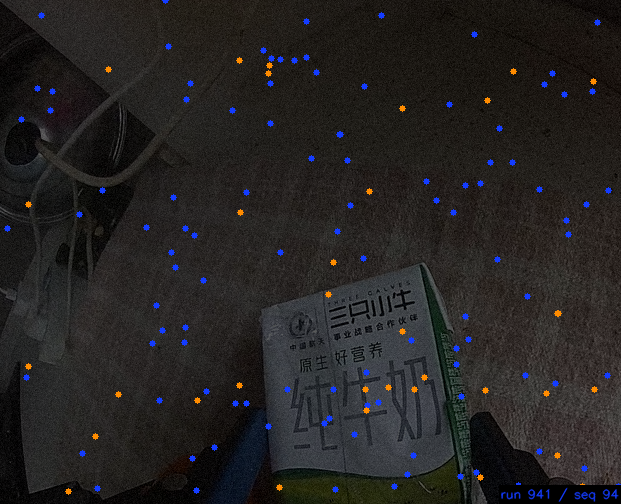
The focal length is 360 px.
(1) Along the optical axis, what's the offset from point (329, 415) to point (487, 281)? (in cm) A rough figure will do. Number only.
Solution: 4
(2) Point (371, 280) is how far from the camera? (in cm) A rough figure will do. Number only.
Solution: 12
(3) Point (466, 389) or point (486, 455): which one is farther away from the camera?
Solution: point (466, 389)
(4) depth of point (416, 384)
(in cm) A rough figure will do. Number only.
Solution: 10
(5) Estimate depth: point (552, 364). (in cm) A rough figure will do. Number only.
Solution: 11
